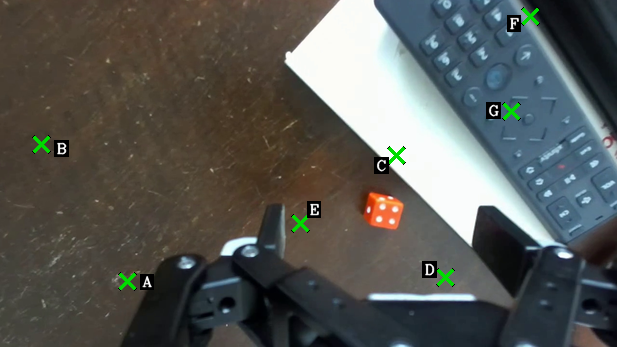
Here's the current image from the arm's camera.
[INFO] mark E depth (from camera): 0.20 m.
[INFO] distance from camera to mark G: 0.17 m.
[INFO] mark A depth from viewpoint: 0.19 m.
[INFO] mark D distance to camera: 0.22 m.
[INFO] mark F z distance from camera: 0.17 m.
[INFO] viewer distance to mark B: 0.17 m.
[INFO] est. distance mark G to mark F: 0.05 m.
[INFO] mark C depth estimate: 0.19 m.
